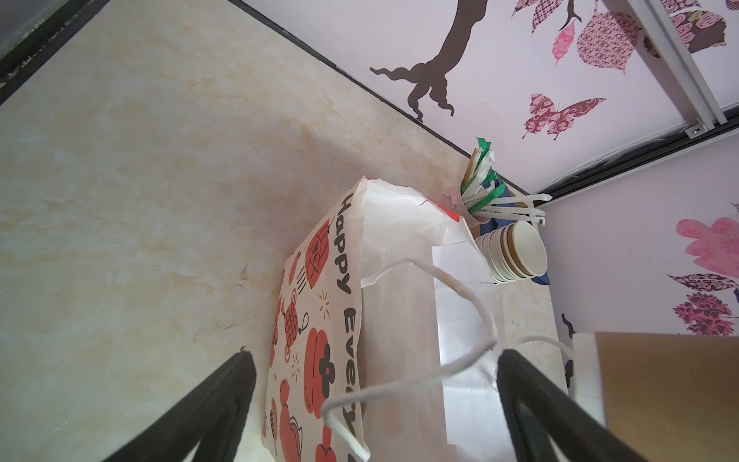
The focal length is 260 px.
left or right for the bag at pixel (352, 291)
left

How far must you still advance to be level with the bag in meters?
0.063 meters

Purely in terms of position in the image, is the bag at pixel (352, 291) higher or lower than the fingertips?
higher

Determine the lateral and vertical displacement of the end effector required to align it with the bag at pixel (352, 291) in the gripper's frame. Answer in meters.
left 0.012 meters, then down 0.020 meters

